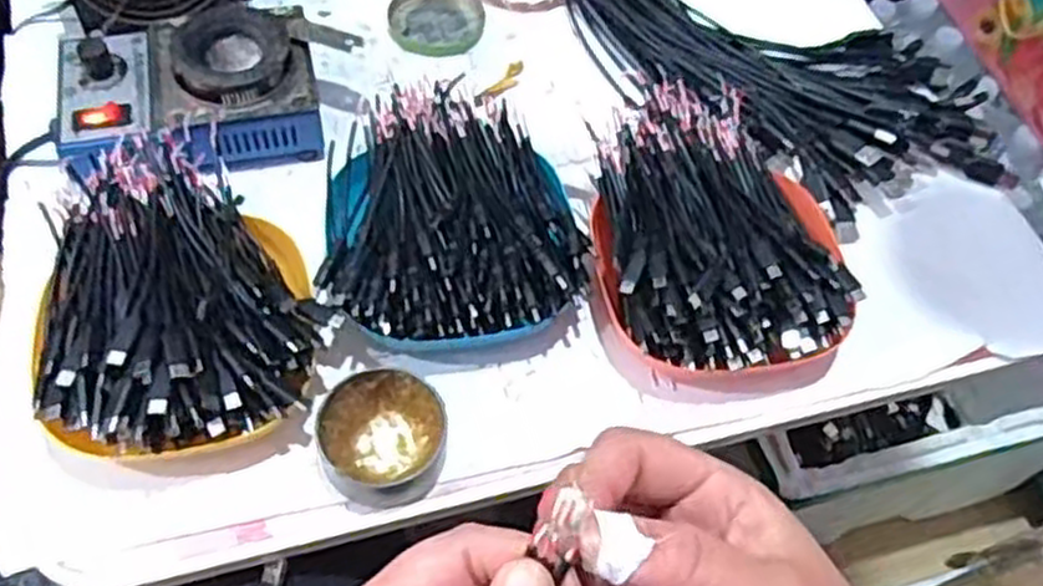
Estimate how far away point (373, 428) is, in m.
0.455
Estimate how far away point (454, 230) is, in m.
0.499
